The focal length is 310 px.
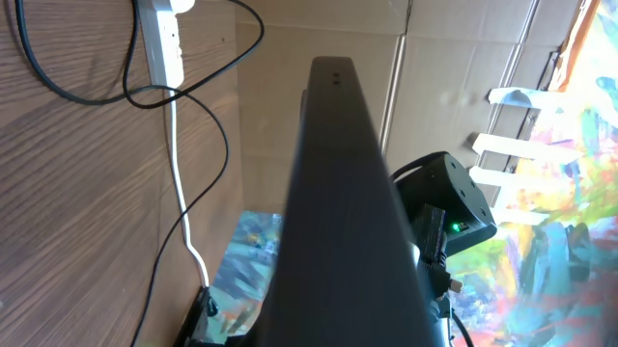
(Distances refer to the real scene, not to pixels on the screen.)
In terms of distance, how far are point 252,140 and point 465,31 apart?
66.6 centimetres

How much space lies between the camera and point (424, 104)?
909mm

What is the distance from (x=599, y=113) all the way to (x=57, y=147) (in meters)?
1.25

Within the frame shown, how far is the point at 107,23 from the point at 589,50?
1.09 m

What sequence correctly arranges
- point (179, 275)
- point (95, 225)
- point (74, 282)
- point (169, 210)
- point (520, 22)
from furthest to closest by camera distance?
point (520, 22)
point (179, 275)
point (169, 210)
point (95, 225)
point (74, 282)

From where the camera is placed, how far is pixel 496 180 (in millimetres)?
1021

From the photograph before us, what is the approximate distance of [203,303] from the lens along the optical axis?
2.216 feet

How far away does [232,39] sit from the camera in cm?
80.6

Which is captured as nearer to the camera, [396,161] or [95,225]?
[95,225]

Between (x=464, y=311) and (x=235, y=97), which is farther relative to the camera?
(x=464, y=311)

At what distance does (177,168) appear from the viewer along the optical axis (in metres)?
0.54

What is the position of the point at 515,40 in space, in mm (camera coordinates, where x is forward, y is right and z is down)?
(815, 539, -352)

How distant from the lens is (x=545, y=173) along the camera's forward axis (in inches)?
39.40

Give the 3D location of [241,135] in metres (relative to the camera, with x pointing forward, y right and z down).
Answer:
(0.974, -0.211, -0.119)

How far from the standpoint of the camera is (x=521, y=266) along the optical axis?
3.914ft

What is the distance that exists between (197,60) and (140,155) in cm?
25.7

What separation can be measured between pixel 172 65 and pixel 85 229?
25.0 centimetres

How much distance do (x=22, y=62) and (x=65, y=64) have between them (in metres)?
0.04

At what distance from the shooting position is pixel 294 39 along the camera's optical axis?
2.757 ft

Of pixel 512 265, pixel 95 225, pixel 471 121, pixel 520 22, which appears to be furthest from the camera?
pixel 512 265

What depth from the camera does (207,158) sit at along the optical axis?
68.8 cm

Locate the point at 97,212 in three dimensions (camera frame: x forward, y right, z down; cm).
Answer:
(34.8, -23.8, 4.3)
